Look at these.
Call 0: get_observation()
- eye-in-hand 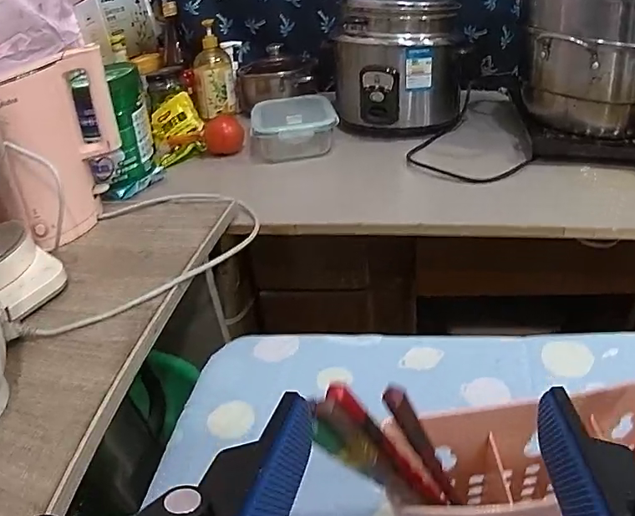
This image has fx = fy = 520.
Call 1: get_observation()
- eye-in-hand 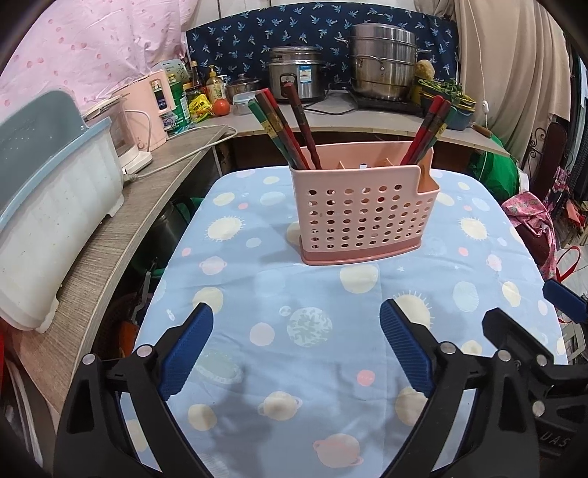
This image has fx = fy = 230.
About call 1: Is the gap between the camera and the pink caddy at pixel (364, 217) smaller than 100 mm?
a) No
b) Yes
a)
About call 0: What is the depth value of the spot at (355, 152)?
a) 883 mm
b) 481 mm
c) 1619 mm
a)
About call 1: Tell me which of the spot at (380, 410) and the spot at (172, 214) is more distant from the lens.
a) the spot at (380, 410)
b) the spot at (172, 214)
b)
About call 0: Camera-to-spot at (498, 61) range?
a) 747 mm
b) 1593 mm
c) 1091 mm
c)
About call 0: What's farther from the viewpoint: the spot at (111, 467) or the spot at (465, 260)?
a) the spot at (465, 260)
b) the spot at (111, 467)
a)
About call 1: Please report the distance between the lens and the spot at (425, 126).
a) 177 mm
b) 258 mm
a)
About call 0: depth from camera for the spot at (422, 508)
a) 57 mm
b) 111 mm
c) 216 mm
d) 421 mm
c)
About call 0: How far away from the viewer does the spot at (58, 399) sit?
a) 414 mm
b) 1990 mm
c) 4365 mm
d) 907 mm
a)
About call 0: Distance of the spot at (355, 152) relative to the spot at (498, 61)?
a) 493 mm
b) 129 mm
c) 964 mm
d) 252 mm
a)
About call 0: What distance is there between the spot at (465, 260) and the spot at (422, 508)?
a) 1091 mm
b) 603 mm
b)
